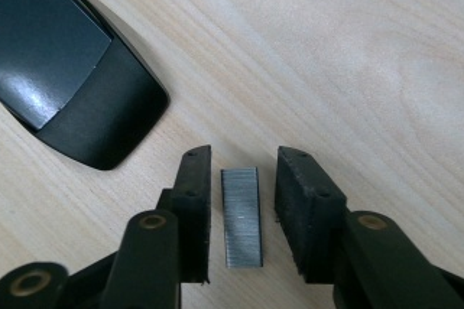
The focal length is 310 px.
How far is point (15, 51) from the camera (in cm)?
11.3
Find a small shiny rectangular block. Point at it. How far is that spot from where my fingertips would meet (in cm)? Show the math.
Where the fingertips would meet: at (242, 177), depth: about 11.2 cm
Small shiny rectangular block: at (240, 178), depth: about 9.7 cm
Ahead = object depth - fingertip depth = 9.7 - 11.2 = -1.5 cm
Right of the fingertips: about -0.2 cm
Down from the fingertips: about -0.1 cm
Total distance = sqrt(ahead^2 + right^2 + down^2) = sqrt((-1.5)^2 + (-0.2)^2 + (-0.1)^2) = 1.5 cm
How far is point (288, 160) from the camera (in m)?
0.084
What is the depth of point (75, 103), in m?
0.110
